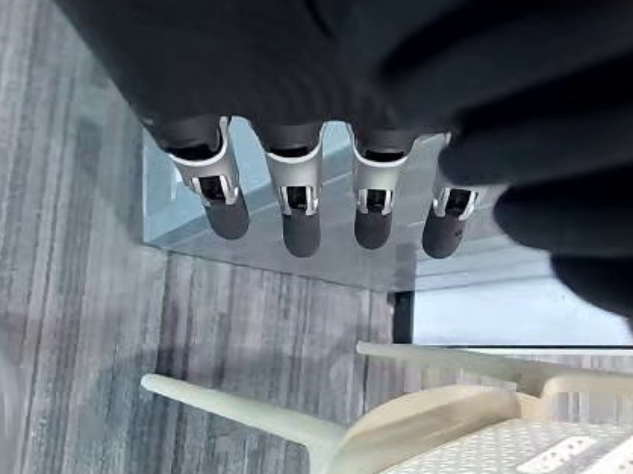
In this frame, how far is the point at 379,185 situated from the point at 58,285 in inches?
21.82

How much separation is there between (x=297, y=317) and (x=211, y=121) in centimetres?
69.6

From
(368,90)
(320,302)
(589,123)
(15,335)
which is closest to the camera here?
(589,123)

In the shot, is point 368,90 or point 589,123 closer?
point 589,123

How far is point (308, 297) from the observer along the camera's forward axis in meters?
0.801

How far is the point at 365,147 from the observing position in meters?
0.110

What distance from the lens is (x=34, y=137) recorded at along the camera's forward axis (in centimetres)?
59.5

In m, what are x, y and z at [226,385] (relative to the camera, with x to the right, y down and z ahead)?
(-0.132, 0.222, 0.694)

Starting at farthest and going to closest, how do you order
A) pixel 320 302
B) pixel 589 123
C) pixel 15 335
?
pixel 320 302 → pixel 15 335 → pixel 589 123

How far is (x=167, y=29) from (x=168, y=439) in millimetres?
662

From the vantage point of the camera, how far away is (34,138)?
0.595 m

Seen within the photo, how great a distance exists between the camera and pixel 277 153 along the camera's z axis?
0.145m

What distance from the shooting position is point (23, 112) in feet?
1.943

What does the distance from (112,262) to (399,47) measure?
621 millimetres

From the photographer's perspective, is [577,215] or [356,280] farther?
[356,280]

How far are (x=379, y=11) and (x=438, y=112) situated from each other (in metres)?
0.019

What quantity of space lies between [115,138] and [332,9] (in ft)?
2.083

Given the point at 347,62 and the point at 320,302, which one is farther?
the point at 320,302

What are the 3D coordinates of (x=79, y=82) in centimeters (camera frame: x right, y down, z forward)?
(-27.9, -18.2, 62.8)

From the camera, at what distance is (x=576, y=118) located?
60 millimetres

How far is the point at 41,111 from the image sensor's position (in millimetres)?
602

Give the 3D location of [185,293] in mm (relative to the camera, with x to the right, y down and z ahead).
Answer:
(-181, 81, 677)

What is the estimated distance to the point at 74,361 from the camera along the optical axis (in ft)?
1.936
